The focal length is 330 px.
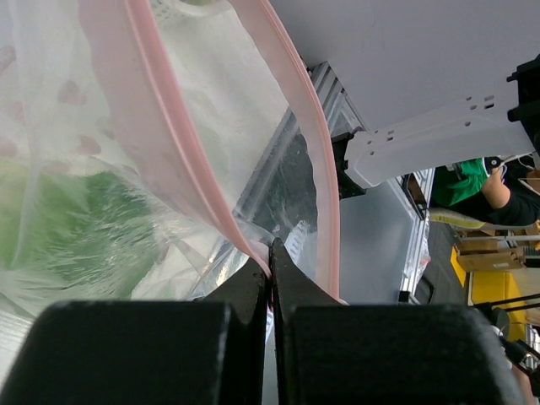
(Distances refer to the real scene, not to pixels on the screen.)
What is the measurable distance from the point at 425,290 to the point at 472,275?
1405 mm

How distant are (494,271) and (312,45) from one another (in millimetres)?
4233

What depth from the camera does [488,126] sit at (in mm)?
305

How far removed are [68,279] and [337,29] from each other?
0.62 meters

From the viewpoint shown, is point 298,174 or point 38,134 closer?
point 38,134

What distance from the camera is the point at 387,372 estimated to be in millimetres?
31

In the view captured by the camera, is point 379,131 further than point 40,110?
Yes

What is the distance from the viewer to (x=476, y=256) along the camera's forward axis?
383.3cm

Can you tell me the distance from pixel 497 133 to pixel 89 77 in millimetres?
415

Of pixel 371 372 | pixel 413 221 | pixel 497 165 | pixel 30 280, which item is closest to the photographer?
pixel 371 372

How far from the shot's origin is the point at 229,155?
48.5 centimetres

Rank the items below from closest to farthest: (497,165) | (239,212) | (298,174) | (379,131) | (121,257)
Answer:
(121,257) < (379,131) < (239,212) < (298,174) < (497,165)

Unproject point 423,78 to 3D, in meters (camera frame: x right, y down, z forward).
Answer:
(0.302, -0.254, 0.653)

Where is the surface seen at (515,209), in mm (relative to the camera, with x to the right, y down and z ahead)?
(1089, 20, 1468)

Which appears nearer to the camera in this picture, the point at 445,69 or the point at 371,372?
the point at 371,372

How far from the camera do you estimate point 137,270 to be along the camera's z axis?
0.37 m

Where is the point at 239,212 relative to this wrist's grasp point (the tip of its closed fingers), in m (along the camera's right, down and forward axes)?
(-0.047, -0.007, 0.333)

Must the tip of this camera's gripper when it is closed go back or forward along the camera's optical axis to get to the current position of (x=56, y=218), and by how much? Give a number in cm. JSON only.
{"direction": "forward", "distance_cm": 16.5}

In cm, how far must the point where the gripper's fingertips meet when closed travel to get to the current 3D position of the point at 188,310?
11.5

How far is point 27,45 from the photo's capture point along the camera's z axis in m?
0.31

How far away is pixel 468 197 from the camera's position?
1.49 metres

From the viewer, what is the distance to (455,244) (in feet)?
12.78

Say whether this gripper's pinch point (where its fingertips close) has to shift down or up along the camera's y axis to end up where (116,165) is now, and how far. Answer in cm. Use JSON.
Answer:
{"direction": "up", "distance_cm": 6.0}

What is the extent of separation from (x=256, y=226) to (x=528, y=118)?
0.35 meters

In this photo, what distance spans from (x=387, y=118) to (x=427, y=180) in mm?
383

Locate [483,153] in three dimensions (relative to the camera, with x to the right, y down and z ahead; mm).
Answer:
(215, -52, 334)

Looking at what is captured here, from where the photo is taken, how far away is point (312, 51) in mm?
691
